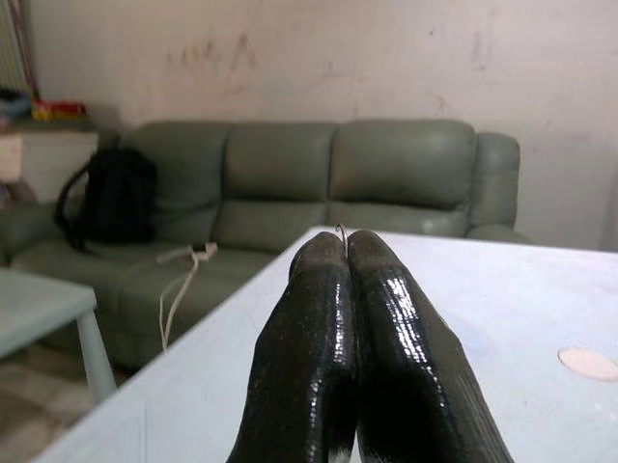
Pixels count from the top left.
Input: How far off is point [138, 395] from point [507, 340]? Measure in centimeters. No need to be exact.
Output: 36
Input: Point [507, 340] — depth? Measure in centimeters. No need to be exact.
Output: 40
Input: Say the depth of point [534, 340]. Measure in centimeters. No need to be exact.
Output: 40
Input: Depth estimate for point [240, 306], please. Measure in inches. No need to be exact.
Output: 18
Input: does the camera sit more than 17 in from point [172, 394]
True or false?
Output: false
